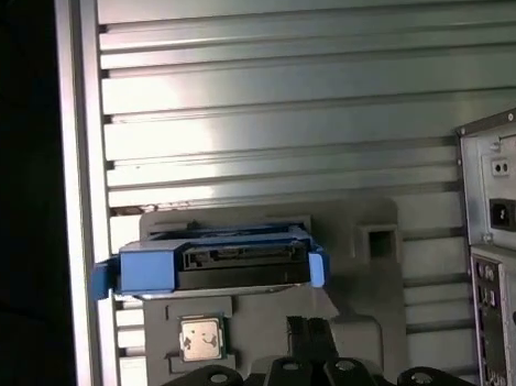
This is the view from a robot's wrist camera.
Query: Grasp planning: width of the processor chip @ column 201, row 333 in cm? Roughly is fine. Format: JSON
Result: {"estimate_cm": 3}
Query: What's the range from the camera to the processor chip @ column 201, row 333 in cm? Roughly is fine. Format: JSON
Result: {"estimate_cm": 35}
